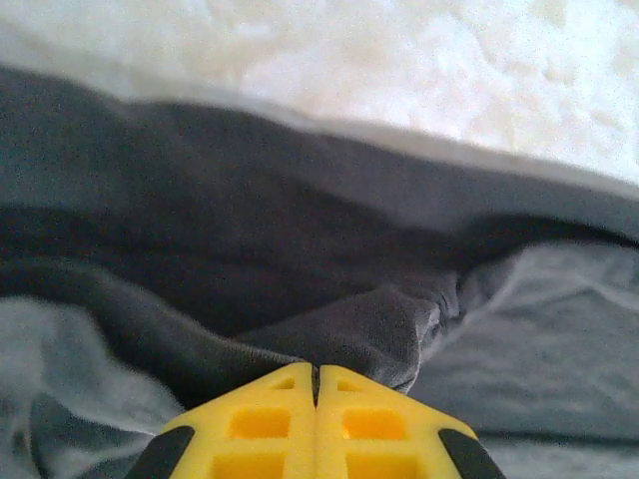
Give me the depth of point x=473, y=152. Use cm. About 19.4 centimeters
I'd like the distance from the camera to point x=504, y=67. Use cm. About 18.8 centimeters
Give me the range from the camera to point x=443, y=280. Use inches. About 8.0 inches
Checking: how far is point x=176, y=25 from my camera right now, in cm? About 15.6 centimeters
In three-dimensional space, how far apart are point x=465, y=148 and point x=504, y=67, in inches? About 1.7 inches
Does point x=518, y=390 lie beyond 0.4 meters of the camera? Nope
